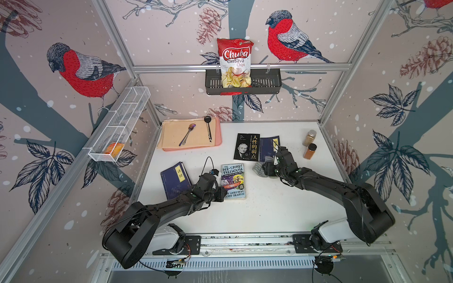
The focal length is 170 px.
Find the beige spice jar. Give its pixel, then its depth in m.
(309, 138), 1.039 m
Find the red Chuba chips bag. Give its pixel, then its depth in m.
(234, 54), 0.830 m
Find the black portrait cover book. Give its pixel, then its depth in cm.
(247, 148), 106.3 cm
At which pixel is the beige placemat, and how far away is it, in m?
(184, 132), 1.164 m
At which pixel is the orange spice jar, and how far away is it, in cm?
(308, 154), 100.3 cm
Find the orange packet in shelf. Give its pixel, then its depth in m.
(115, 148), 0.670 m
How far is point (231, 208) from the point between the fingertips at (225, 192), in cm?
8.0
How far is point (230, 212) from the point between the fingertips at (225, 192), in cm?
9.8
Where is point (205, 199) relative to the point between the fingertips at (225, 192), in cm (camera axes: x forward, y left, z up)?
-15.9, 8.0, 2.6
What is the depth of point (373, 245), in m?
0.745
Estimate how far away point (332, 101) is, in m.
1.114
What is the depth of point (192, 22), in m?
0.809
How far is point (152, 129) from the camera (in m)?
1.242
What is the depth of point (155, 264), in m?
0.709
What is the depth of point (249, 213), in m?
0.847
